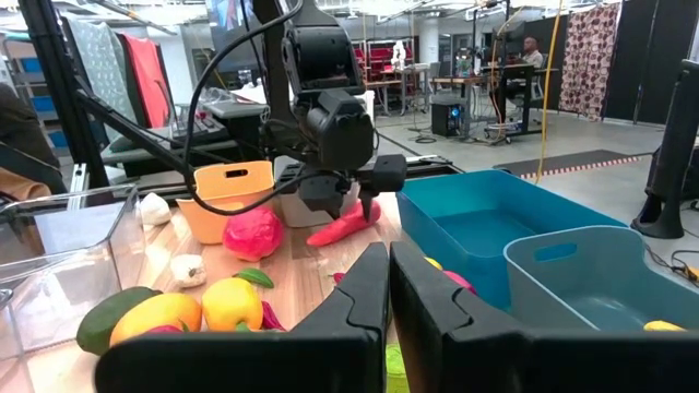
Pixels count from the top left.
Q1. Along the gripper's pointing direction, would the red fruit at pixel [253, 233] lie beyond a 7.5 inches advance?
A1. yep

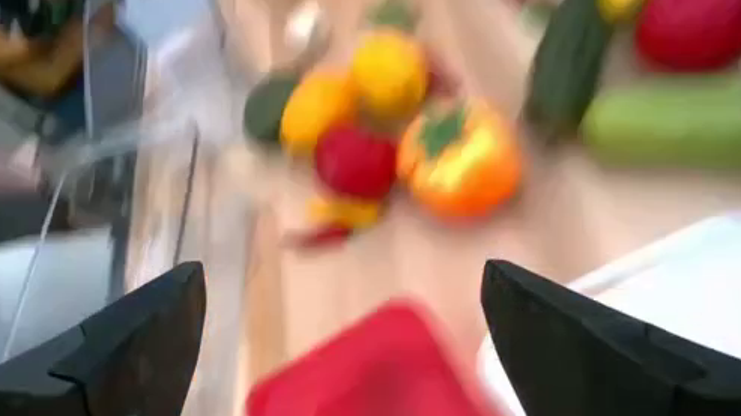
Q2. Along the gripper's pointing direction, would the red tomato-like fruit at pixel [355, 155] lie beyond a 5 inches advance?
A2. yep

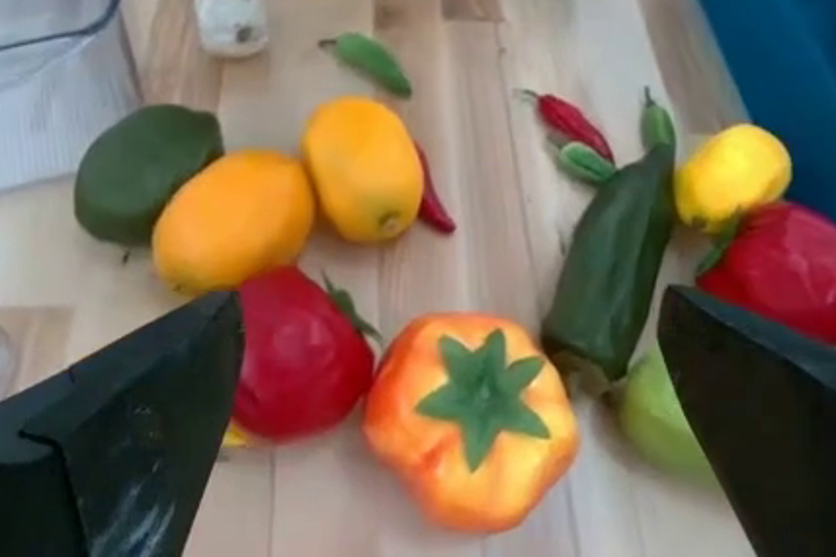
Q3. Along the gripper's pointing direction, would the dark green cucumber at pixel [606, 286] lie beyond a 10 inches advance?
A3. nope

